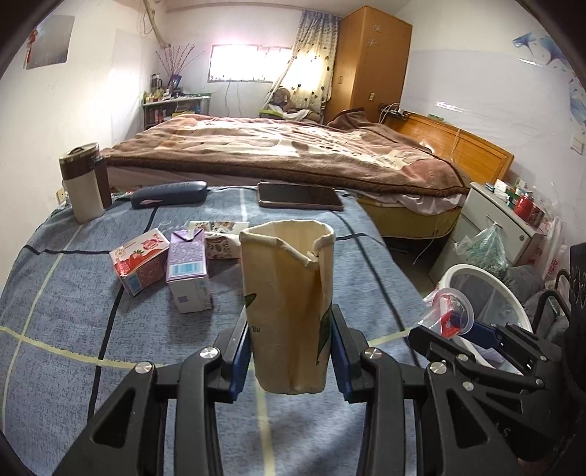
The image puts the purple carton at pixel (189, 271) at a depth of one hundred seventy-nine millimetres.
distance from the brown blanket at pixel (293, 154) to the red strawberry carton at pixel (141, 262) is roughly eight hundred forty-one millimetres
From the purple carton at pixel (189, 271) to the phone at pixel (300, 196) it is two hundred seventy-eight millimetres.
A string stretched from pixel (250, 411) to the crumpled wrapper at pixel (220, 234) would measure one hundred seventy-eight millimetres.
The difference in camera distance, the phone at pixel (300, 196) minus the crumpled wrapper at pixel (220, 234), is one hundred sixty-seven millimetres.
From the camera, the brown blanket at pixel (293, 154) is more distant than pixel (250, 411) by seven hundred sixty-one millimetres.
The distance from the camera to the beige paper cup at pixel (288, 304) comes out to ninety-four millimetres.
